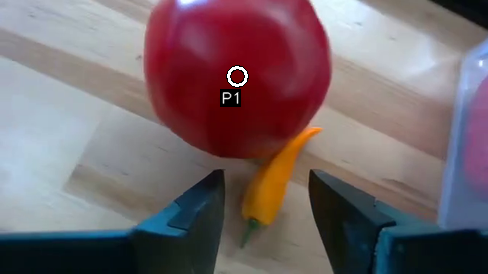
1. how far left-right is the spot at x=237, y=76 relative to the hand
left 1.3cm
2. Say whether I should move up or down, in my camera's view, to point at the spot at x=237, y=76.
up
